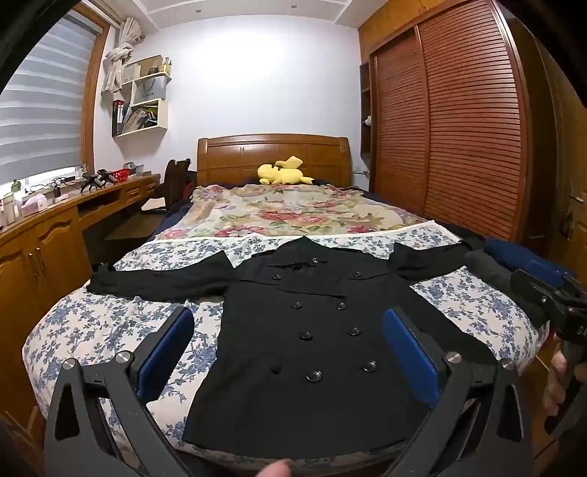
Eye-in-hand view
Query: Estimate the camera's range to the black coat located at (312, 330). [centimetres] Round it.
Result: It's roughly 40 centimetres from the lens.
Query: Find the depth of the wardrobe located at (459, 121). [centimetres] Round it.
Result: 76 centimetres or so.
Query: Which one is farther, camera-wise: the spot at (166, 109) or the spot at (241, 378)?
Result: The more distant is the spot at (166, 109).
